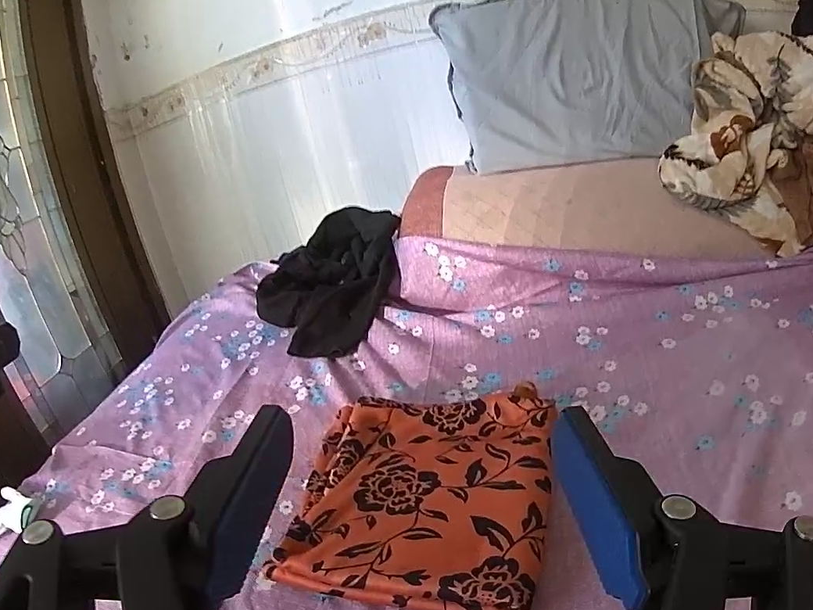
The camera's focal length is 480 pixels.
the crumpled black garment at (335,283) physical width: 28.0 centimetres
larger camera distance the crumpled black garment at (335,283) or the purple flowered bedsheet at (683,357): the crumpled black garment
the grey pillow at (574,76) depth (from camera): 84.0 centimetres
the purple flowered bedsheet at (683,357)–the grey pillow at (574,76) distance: 56.8 centimetres
